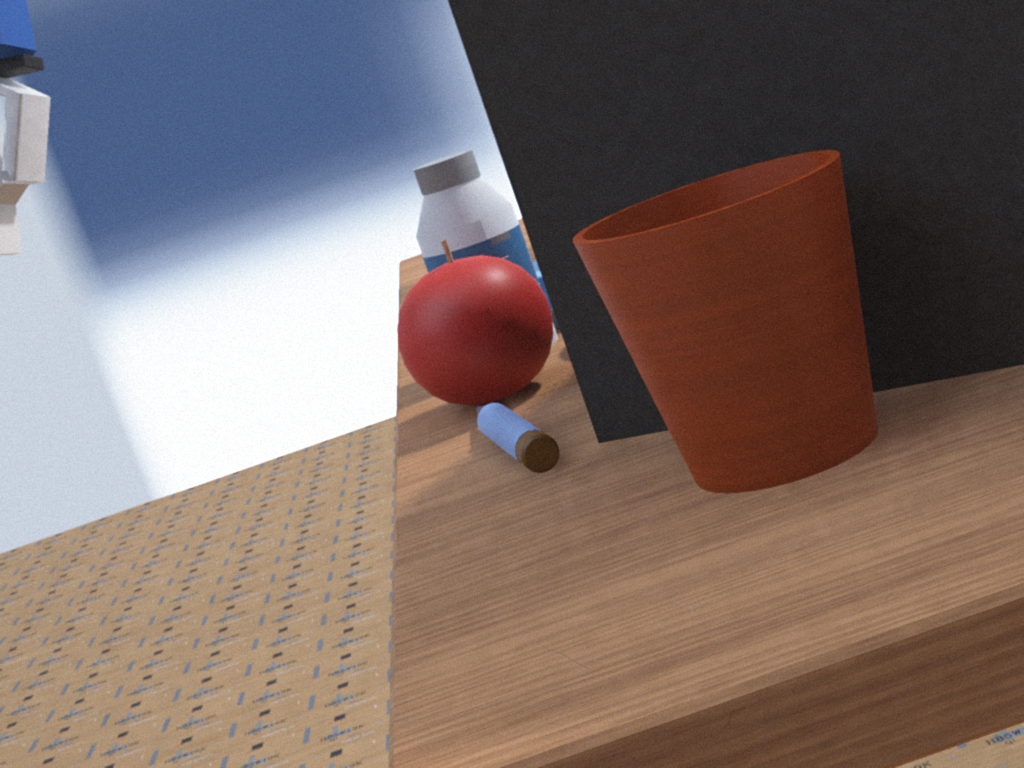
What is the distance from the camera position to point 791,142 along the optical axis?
49.5cm

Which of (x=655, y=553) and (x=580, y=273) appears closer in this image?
(x=655, y=553)

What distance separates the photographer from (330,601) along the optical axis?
11.648ft

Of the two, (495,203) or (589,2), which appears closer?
(589,2)

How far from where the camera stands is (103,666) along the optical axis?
3657 mm

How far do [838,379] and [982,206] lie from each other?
0.076 metres

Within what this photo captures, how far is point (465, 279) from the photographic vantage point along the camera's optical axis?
0.665 m

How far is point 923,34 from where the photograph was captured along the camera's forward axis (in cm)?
46.6

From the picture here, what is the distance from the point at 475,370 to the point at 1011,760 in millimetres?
1518

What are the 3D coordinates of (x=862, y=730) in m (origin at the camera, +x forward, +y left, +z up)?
(0.338, -0.074, -0.073)

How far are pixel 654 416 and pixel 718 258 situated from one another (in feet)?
0.428

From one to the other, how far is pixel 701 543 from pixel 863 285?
11.9cm

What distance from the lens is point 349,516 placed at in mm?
4225

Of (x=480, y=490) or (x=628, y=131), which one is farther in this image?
(x=480, y=490)

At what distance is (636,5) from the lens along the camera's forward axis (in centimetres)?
50.3

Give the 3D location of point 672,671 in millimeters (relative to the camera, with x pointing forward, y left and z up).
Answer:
(354, -36, -64)

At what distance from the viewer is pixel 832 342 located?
44.4cm
